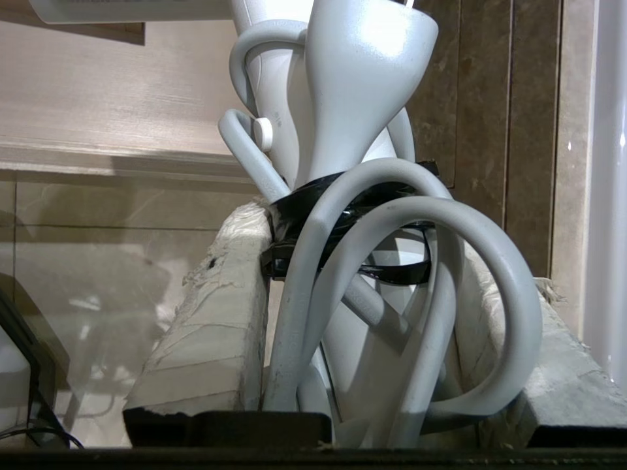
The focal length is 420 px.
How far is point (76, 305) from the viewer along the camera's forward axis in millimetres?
717

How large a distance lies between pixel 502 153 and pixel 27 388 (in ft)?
2.120

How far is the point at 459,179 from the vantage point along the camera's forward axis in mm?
485

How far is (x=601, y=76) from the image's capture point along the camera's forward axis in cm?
36.7

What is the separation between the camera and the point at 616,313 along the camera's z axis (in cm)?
35.6

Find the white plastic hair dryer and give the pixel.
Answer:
(353, 91)

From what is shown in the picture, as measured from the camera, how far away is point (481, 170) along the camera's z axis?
453 millimetres

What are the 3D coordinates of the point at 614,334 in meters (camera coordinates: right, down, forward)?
(0.261, 0.086, 0.355)

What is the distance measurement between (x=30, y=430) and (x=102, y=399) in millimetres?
188

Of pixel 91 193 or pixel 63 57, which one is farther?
pixel 91 193

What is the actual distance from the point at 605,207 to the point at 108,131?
1.766ft

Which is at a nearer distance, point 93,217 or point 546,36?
point 546,36

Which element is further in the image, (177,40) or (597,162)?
(177,40)

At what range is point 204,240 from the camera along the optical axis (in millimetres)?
795

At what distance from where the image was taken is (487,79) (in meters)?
0.444

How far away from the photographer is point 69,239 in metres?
0.710

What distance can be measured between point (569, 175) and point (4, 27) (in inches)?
23.92

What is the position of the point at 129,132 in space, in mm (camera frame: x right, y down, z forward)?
(-227, -126, 524)
